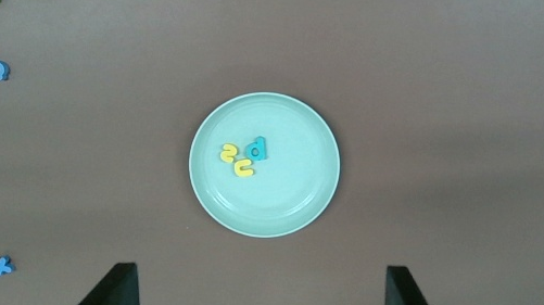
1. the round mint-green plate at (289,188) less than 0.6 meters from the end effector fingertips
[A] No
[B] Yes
B
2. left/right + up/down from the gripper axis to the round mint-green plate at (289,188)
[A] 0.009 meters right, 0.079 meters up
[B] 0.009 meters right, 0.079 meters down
B
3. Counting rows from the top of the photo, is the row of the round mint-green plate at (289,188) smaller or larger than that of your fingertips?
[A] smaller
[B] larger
A
